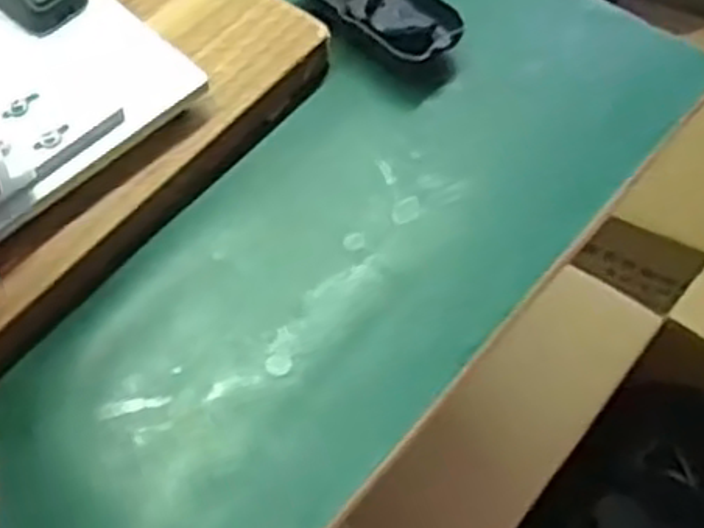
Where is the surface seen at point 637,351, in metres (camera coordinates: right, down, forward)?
(0.249, 0.078, 0.919)

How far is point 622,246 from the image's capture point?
4.235ft

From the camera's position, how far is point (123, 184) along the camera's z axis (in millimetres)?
529

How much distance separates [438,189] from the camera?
22.06 inches

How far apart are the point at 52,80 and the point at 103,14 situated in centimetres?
6.0

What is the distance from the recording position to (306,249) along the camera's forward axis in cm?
54.2

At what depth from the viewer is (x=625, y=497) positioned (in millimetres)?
928

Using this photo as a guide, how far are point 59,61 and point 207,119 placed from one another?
0.292 feet

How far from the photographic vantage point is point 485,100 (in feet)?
1.94

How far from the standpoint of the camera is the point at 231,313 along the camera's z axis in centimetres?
52.5

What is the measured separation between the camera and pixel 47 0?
54.0cm

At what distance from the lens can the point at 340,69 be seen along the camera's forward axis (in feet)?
2.02

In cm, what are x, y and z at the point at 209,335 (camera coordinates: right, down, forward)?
(-7.9, 3.8, 51.7)

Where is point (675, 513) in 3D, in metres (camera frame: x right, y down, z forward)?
(0.285, 0.225, 0.935)

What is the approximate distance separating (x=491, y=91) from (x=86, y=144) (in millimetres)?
245
